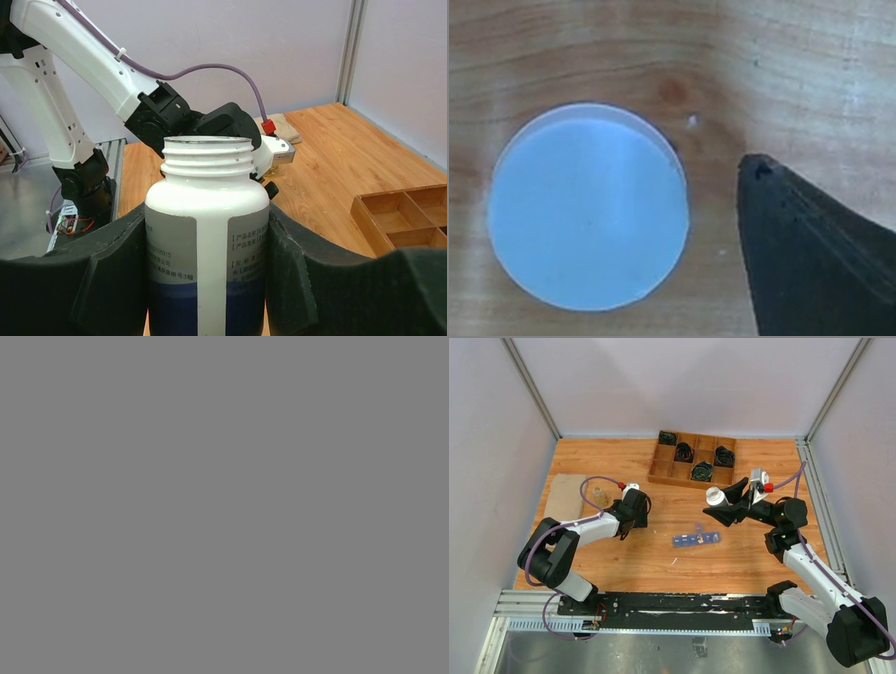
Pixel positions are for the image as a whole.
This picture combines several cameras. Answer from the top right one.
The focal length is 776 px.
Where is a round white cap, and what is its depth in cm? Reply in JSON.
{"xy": [588, 206], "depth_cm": 14.6}
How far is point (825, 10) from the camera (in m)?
0.149
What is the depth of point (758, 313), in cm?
13.4
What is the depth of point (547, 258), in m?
0.148
